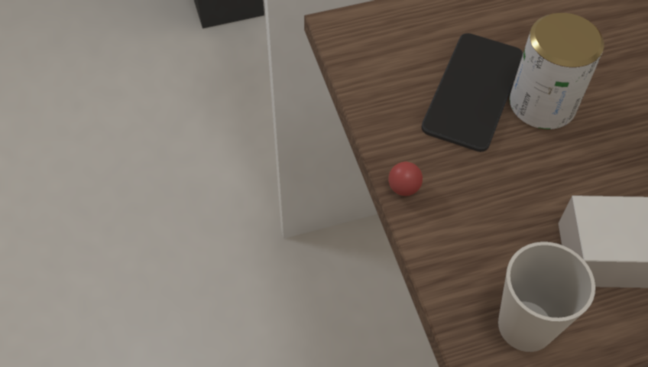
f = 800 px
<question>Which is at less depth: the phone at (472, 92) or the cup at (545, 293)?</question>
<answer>The cup, I think.</answer>
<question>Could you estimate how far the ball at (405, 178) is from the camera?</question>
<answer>That's 0.804 meters.</answer>
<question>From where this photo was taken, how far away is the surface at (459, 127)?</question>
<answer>About 0.870 meters.</answer>
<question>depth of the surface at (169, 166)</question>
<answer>About 1.846 meters.</answer>
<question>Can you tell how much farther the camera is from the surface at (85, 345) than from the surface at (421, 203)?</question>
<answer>0.781 meters behind.</answer>
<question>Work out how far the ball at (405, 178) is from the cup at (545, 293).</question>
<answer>About 0.174 meters apart.</answer>
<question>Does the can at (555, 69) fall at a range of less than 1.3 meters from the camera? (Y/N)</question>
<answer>Y</answer>
